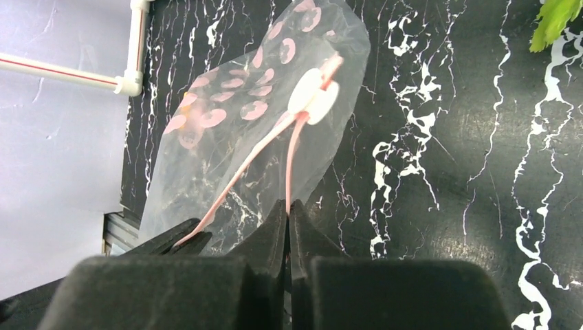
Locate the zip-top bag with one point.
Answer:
(227,137)

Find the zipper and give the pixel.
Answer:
(289, 165)

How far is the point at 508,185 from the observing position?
261 mm

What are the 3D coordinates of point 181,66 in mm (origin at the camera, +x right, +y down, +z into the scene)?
(-200, -183, 535)

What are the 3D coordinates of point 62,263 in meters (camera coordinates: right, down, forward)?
(-0.495, 0.207, 0.637)

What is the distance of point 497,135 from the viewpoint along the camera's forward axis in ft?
0.87

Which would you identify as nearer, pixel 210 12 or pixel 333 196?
pixel 333 196

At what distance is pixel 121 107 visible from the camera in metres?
0.66

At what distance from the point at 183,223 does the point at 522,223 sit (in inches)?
10.82

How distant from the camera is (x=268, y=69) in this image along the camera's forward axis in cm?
41.5

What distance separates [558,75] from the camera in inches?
9.50

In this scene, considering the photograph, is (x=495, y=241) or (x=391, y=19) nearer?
(x=495, y=241)

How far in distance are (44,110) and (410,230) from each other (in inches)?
26.34

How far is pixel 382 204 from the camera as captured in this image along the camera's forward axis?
325mm

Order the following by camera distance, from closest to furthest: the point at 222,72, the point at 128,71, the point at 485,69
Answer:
the point at 485,69, the point at 222,72, the point at 128,71

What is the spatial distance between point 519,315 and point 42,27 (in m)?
0.81

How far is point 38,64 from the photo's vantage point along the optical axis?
18.49 inches

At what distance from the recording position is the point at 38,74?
47.4 centimetres

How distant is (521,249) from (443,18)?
22.7 cm
